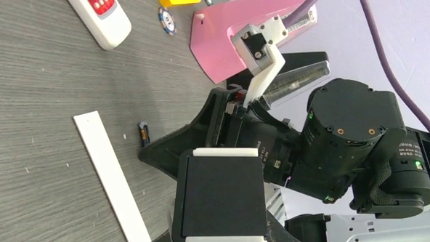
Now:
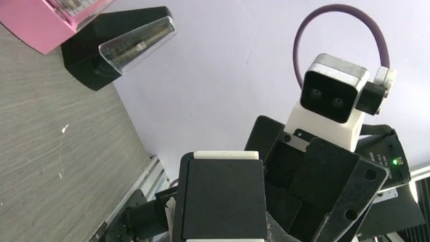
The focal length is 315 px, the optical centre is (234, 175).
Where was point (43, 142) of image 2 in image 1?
hidden
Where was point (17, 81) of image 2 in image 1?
[195, 102]
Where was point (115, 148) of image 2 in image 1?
hidden
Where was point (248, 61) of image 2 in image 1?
hidden
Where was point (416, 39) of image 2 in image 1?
out of view
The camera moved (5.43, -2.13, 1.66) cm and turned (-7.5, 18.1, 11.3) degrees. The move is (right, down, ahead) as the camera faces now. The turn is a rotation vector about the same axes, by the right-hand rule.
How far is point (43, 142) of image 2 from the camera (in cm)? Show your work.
Same point in image 1: hidden, so can't triangulate
Depth by eye ≈ 42.1 cm
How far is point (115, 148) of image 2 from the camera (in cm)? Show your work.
Same point in image 1: hidden, so can't triangulate
Depth by eye ≈ 62.5 cm
